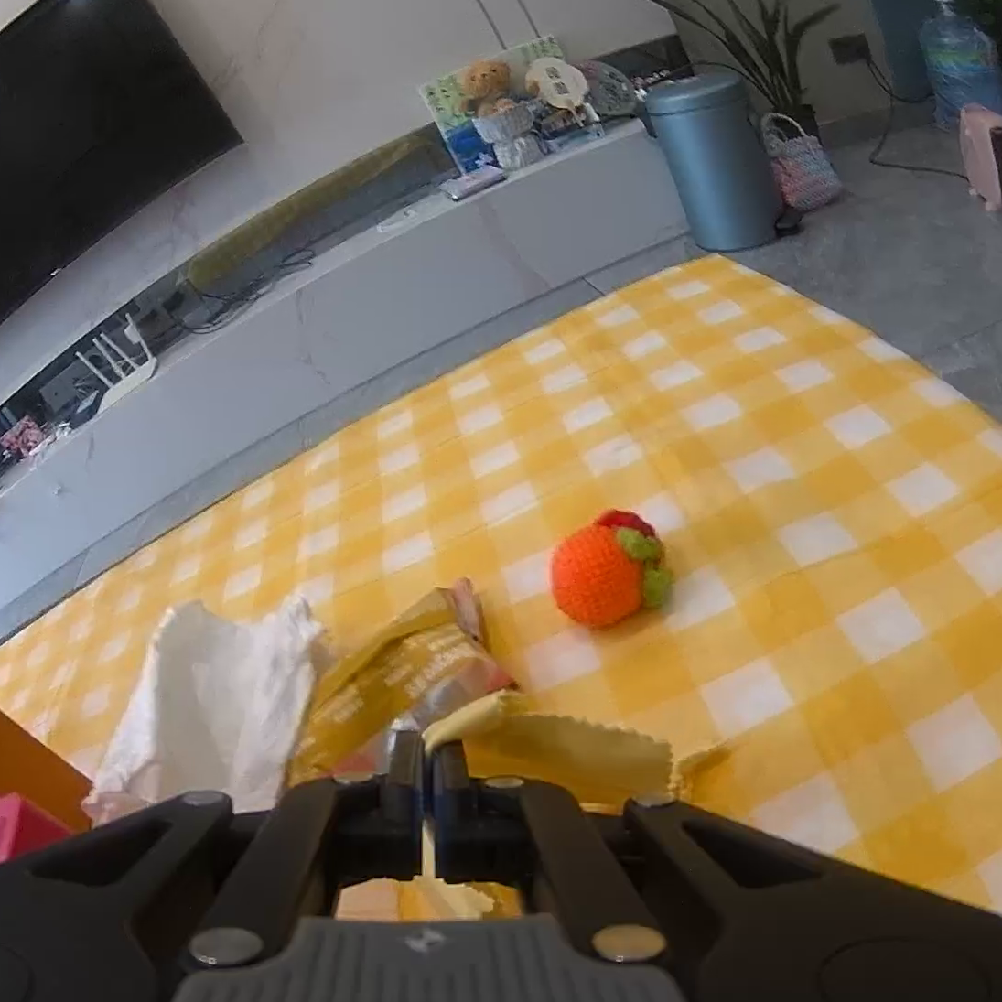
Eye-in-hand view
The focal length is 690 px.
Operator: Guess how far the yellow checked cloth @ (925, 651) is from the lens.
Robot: The depth is 8.0 inches.
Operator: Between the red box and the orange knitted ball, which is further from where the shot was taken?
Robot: The orange knitted ball is further.
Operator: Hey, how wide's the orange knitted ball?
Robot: Somewhere near 1.4 inches.
